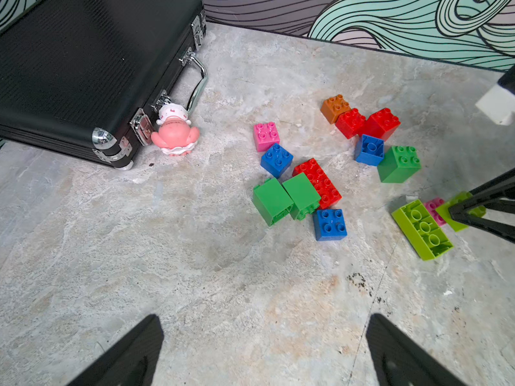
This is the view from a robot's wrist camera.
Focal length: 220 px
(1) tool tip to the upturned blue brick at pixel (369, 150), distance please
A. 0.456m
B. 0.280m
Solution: B
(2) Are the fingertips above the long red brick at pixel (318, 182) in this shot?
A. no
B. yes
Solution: A
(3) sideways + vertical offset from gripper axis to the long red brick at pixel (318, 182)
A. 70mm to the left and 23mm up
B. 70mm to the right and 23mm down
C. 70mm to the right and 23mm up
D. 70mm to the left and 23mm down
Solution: B
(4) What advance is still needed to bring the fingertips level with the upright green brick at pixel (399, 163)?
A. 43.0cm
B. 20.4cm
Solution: B
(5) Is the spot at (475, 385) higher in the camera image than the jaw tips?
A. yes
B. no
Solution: B
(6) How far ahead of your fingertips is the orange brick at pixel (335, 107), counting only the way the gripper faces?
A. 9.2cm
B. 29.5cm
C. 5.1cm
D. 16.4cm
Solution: B
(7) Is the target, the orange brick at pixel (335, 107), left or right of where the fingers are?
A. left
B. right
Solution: B
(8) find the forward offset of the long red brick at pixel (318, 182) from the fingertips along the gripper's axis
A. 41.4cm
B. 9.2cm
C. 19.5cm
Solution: C
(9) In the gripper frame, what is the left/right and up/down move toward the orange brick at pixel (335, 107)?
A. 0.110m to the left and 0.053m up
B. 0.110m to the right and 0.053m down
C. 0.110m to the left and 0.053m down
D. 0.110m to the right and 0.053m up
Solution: D
